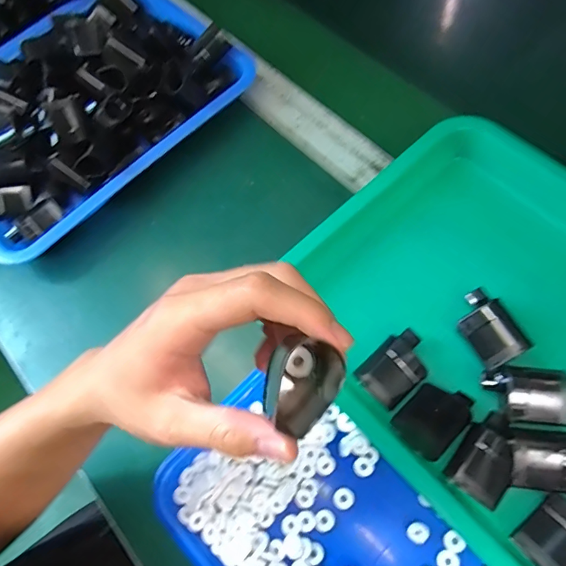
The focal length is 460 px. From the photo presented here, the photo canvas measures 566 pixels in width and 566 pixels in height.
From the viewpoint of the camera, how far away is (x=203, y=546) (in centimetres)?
32.9

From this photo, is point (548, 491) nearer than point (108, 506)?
Yes

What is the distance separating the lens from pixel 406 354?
0.338 m

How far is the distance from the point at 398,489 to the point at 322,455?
0.197ft

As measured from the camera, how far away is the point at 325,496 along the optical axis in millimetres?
345

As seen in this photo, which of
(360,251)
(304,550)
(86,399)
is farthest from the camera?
(360,251)

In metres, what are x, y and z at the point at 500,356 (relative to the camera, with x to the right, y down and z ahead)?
(0.153, 0.052, 0.328)

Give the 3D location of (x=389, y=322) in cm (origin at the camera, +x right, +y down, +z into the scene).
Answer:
(8.2, 3.0, 36.1)

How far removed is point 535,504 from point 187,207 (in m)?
0.374

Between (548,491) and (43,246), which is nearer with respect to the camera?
(548,491)

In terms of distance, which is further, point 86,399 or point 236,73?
point 236,73

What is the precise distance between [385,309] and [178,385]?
20.7 centimetres

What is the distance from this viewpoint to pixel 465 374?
341 mm

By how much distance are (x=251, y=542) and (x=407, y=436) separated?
0.135 m

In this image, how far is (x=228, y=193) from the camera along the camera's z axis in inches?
18.24

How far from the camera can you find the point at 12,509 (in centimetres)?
28.8

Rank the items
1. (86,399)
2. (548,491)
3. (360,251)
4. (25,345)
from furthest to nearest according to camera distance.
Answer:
(25,345), (360,251), (548,491), (86,399)

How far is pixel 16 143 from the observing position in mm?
476

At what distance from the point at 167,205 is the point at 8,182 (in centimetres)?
16.2

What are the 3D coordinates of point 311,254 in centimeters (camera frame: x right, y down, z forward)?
(2.2, -2.3, 36.6)

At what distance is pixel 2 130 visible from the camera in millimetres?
479

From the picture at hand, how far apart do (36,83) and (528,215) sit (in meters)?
0.491

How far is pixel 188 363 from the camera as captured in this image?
0.667 ft
